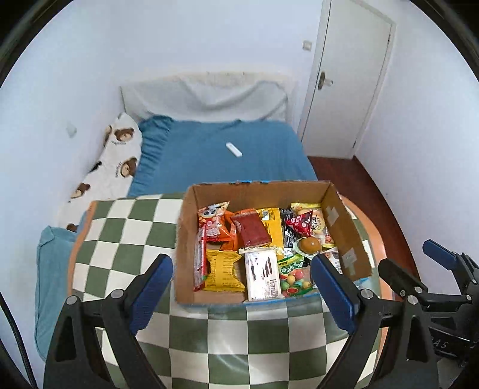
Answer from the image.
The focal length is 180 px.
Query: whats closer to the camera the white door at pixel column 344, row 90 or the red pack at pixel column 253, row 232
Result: the red pack
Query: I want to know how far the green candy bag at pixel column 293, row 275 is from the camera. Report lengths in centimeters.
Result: approximately 31.5 centimeters
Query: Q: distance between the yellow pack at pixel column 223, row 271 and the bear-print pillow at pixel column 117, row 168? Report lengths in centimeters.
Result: approximately 101.4 centimeters
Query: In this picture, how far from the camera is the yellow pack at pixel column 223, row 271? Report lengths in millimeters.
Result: approximately 312 millimeters
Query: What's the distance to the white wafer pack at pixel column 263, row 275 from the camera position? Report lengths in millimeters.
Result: approximately 313 millimeters
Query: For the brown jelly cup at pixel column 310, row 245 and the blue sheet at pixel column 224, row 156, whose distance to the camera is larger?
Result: the blue sheet
